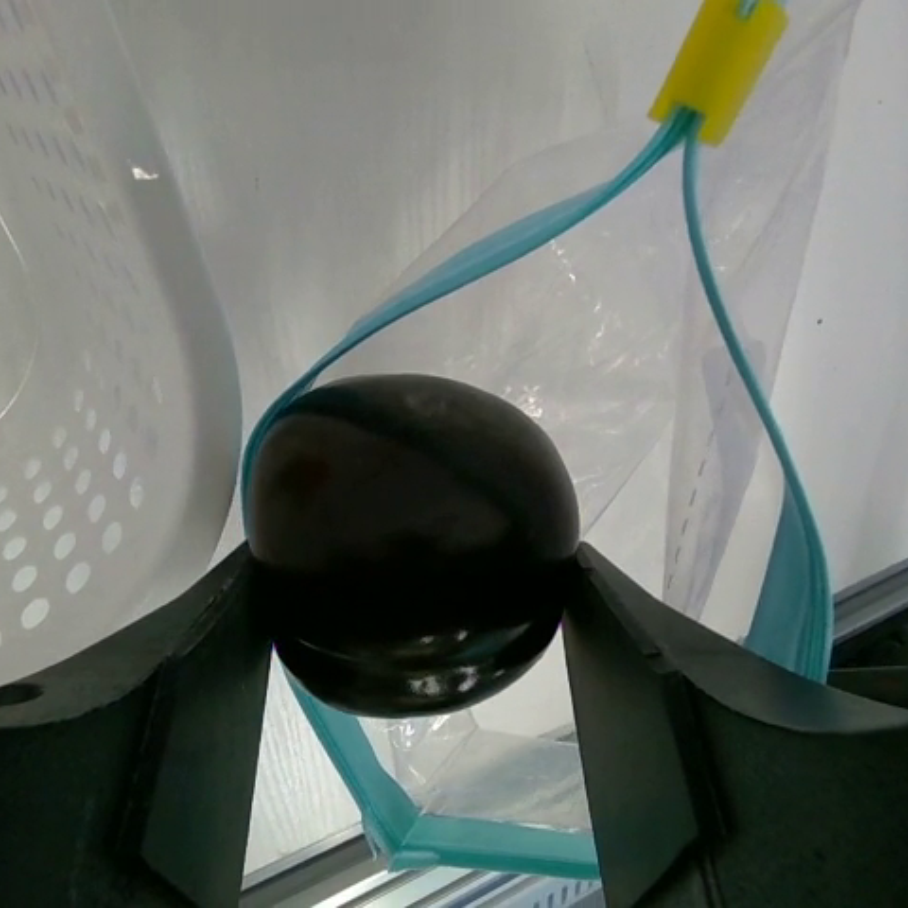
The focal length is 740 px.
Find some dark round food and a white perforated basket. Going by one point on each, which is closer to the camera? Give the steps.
Dark round food: at (415, 521), depth: about 11.6 cm
White perforated basket: at (36, 398), depth: about 20.3 cm
Depths: 11.6 < 20.3
Closer: dark round food
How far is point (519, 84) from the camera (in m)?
0.237
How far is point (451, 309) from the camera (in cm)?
26.8
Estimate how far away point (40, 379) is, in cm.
20.2
